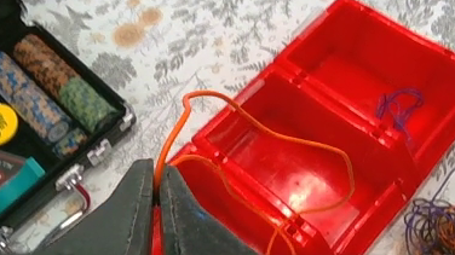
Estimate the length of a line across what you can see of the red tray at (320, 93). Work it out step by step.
Actual span ≈ 18.0 cm
Edge pixels: (263, 71), (408, 198)
Span in the image = sqrt((408 - 263)^2 + (198 - 71)^2) = 193 px
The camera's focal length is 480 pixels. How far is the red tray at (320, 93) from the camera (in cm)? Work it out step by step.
Depth = focal length * actual span / span in the image = 480 * 18.0 / 193 = 44.8 cm
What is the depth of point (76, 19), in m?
0.648
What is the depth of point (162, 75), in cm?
58.4
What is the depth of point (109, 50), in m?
0.615
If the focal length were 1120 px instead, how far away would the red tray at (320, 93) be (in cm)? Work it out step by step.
Depth = focal length * actual span / span in the image = 1120 * 18.0 / 193 = 104.5 cm
